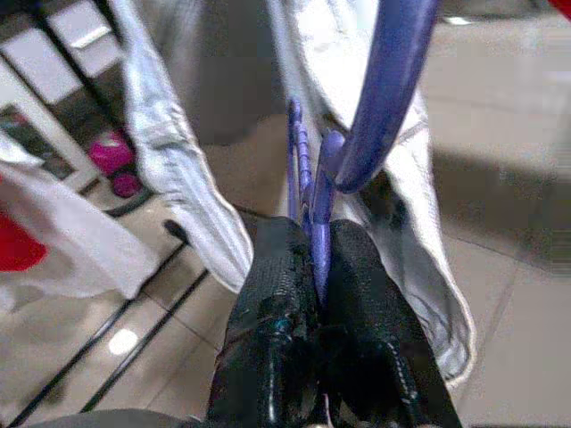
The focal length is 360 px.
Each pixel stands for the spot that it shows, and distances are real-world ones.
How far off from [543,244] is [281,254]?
978 mm

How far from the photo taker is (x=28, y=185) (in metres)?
0.570

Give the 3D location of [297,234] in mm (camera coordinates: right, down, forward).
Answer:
(2, 6, 80)

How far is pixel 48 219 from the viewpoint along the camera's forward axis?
2.015 ft

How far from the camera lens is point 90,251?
673 millimetres

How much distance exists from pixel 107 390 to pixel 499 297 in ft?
3.043

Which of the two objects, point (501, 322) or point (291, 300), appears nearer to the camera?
point (291, 300)

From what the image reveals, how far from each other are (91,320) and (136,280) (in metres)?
0.341

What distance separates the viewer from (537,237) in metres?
0.850

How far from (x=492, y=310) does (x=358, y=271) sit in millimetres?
860

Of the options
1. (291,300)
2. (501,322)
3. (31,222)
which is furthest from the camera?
(501,322)

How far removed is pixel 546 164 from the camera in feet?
3.097

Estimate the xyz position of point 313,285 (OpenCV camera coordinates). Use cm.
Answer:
(0.5, 1.5, 6.8)

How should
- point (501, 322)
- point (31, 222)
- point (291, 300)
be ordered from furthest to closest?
point (501, 322) > point (31, 222) > point (291, 300)

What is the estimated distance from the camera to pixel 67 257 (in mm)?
671

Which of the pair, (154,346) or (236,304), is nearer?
(236,304)

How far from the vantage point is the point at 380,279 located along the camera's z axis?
0.066 metres

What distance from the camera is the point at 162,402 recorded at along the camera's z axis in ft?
2.597

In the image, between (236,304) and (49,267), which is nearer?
(236,304)

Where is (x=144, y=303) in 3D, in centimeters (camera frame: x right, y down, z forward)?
(-38.8, 26.5, 97.0)

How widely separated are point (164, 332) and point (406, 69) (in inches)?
38.26

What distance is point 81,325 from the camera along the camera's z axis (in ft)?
3.234

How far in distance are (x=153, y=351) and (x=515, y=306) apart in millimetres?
837
